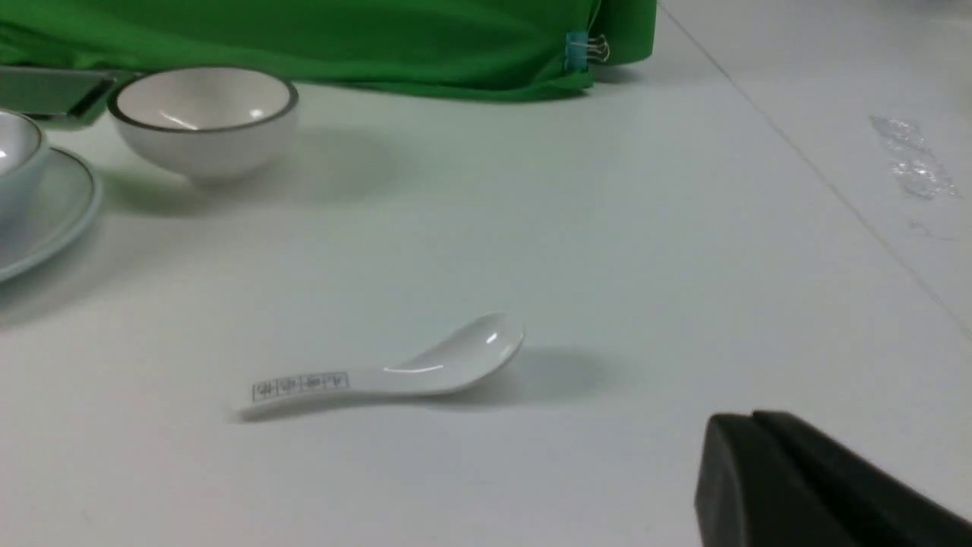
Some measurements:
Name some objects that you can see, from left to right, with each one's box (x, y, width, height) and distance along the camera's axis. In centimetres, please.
green cloth: [0, 0, 655, 101], 62.3 cm
white plate: [0, 147, 103, 136], 39.8 cm
white bowl: [0, 110, 49, 118], 38.4 cm
gray metal tray: [0, 66, 136, 63], 53.5 cm
white bowl: [109, 67, 189, 115], 47.2 cm
white spoon: [235, 314, 290, 105], 32.0 cm
clear tape: [870, 116, 91, 84], 59.5 cm

